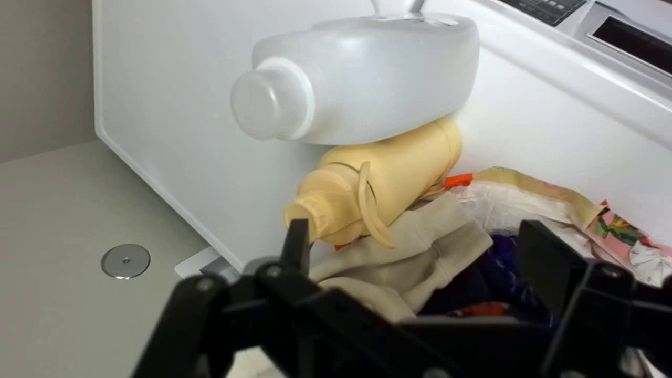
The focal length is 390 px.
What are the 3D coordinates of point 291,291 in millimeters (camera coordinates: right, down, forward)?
(-13, 28, 105)

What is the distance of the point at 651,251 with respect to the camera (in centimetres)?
41.5

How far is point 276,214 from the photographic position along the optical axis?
0.736 m

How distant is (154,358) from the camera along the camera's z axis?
0.082 meters

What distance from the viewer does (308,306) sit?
0.092 metres

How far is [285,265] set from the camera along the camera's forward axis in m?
0.120

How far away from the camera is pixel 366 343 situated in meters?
0.080

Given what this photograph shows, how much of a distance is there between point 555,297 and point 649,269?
15.34 inches

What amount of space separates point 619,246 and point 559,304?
372 millimetres

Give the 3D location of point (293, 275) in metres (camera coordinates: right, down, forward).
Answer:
(-0.013, 0.025, 0.114)

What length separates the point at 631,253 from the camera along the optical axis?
42.1 cm

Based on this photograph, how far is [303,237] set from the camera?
14.0 centimetres

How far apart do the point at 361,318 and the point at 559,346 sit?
0.040 m

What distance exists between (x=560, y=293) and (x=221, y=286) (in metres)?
0.109

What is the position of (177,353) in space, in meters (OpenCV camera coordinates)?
(-0.035, 0.035, 0.083)

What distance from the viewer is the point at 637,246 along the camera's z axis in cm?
41.9
